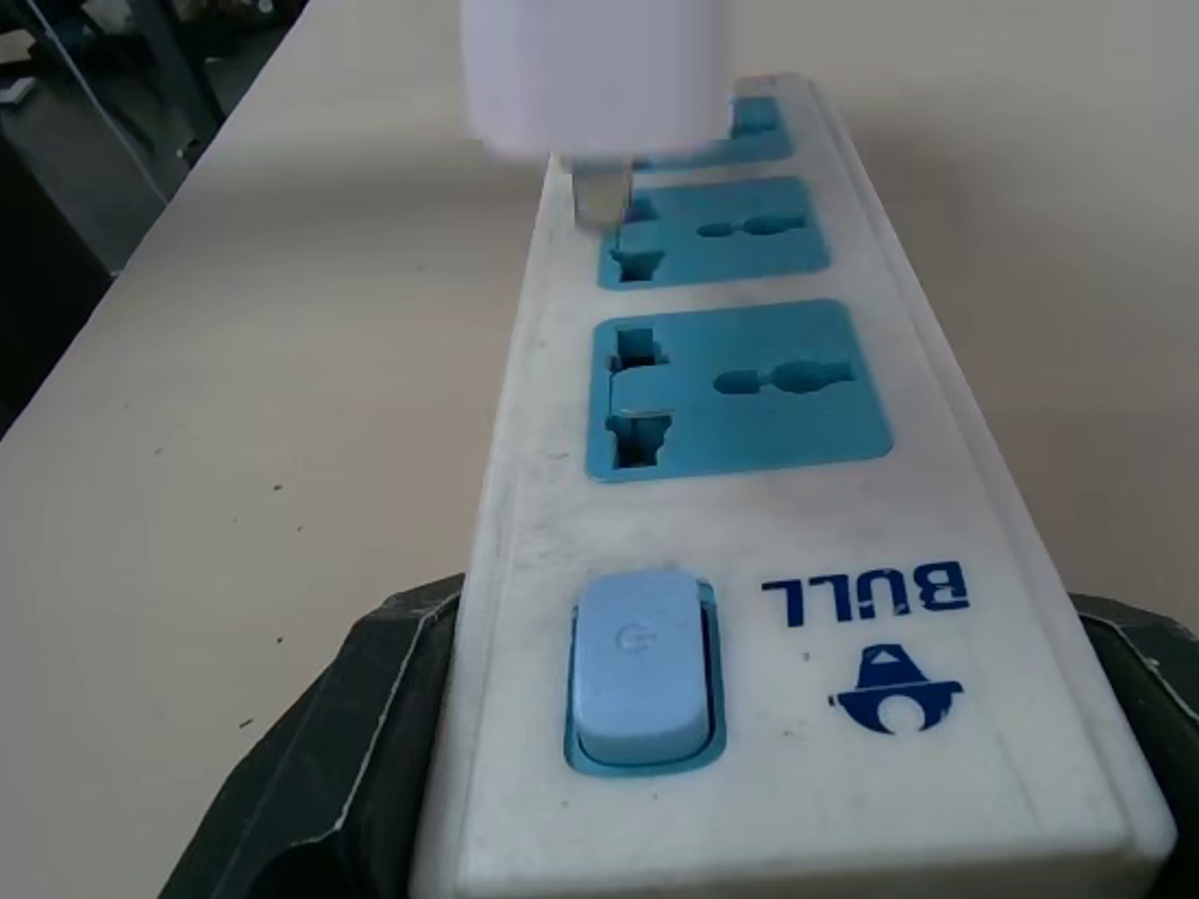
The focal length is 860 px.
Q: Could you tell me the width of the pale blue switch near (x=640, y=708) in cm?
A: Approx. 1.0 cm.
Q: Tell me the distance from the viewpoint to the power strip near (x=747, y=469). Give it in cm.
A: Approx. 8.6 cm.
